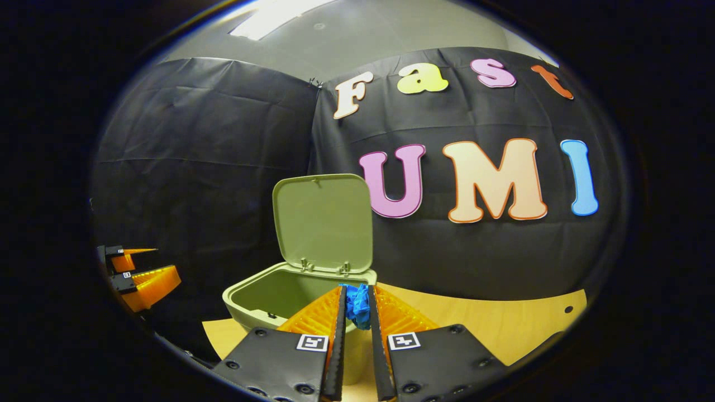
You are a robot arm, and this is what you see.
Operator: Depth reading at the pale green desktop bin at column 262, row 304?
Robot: The depth is 27.6 centimetres.
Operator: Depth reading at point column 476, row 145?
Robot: The depth is 47.1 centimetres.
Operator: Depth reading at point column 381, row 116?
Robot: The depth is 69.3 centimetres.
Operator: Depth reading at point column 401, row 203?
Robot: The depth is 67.2 centimetres.
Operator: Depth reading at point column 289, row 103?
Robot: The depth is 83.1 centimetres.
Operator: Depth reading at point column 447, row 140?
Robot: The depth is 53.9 centimetres.
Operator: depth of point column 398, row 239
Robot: Maybe 69.7 centimetres.
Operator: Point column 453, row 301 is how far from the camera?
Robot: The depth is 52.2 centimetres.
